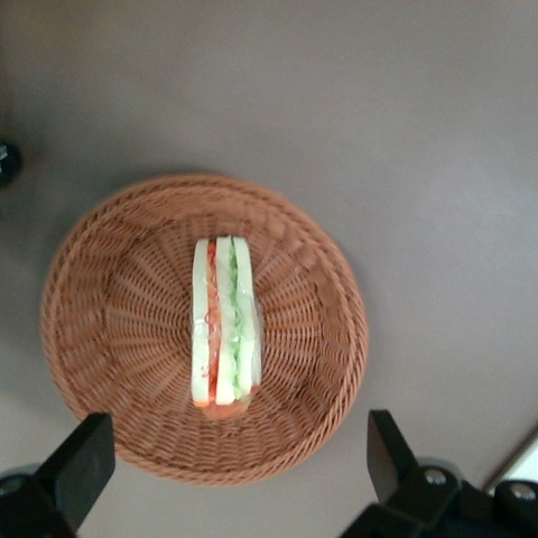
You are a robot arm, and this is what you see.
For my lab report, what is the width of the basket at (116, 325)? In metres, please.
~0.291 metres

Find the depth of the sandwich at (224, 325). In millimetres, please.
~345 millimetres

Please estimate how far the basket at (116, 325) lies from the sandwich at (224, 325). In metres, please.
~0.150 metres

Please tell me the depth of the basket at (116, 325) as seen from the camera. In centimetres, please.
~43.1 centimetres

